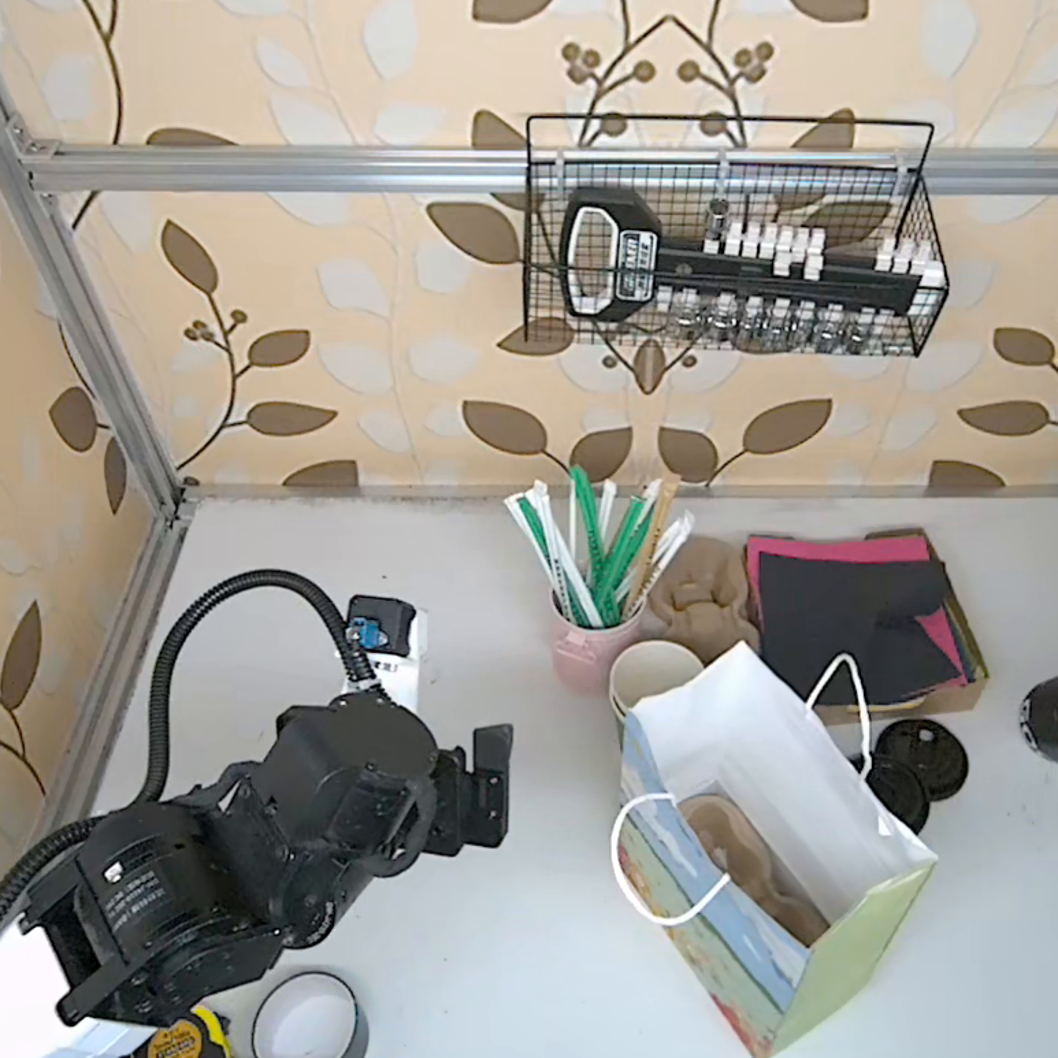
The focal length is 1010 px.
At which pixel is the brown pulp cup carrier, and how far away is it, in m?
(738, 846), 0.905 m
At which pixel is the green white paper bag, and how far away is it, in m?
(780, 867), 0.876 m
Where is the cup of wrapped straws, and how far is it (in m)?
(597, 553), 0.991 m
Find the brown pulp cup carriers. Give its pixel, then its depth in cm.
(704, 607), 104.8 cm
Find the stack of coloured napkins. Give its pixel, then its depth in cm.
(842, 620), 101.9 cm
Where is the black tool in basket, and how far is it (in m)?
(613, 259), 0.857 m
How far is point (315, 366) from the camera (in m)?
1.129
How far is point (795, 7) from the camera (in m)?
0.840
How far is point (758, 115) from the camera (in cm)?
90.6
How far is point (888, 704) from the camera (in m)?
0.987
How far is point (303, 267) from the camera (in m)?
1.024
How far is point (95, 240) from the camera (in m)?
1.008
